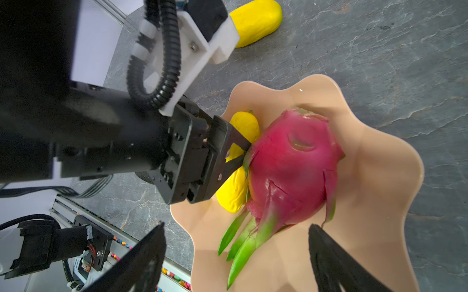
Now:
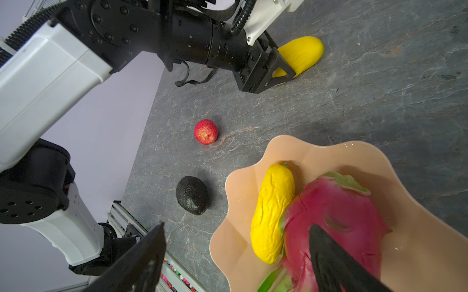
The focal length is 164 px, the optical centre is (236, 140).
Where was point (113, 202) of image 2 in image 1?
[57, 196]
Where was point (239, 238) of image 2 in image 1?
hidden
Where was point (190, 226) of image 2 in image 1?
[152, 201]
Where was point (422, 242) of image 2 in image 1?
[365, 158]
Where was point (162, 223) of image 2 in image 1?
[119, 206]
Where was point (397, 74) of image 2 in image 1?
[346, 28]
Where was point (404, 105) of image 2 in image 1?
[352, 55]
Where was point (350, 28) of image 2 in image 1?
out of view
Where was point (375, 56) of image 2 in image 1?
[329, 14]
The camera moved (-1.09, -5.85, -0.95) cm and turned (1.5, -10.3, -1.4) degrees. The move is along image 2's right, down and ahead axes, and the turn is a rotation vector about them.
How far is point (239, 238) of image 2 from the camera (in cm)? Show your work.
In image 1: hidden, so can't triangulate
Depth: about 25.0 cm
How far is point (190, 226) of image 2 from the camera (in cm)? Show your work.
In image 1: (152, 201)
Lens distortion: small, but non-square pixels can throw off triangulation
Depth: about 37.7 cm
